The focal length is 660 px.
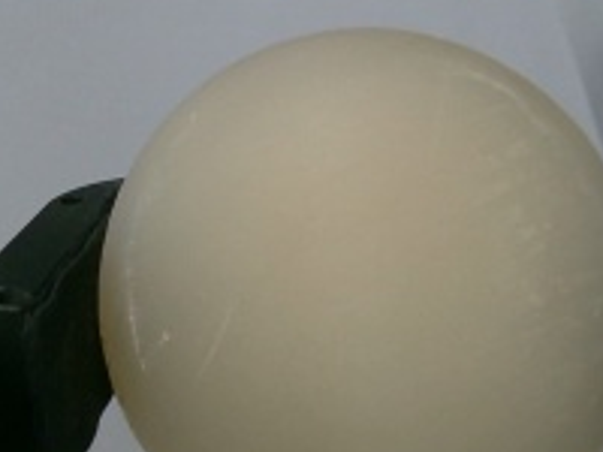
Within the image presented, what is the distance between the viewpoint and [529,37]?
198 mm

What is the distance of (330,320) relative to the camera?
72mm

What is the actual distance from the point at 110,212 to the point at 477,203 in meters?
0.047

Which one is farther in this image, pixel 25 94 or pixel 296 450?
pixel 25 94

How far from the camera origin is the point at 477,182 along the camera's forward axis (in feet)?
0.240

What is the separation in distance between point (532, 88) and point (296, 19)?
0.140 m

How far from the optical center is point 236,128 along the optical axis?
0.246ft

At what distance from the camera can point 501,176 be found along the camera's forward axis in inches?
2.90

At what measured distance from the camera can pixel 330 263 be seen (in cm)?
7.2

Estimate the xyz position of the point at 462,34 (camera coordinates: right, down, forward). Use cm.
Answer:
(5.0, -5.9, 20.0)

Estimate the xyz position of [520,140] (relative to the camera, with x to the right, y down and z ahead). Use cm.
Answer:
(2.5, -1.0, 7.5)

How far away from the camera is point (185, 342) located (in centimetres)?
7.4

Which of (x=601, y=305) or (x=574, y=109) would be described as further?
(x=574, y=109)

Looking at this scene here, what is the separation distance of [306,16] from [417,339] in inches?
6.12

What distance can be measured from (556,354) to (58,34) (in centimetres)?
19.0

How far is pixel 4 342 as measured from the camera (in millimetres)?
65

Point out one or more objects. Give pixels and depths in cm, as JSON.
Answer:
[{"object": "cream ball", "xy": [372, 275], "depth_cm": 7.2}]
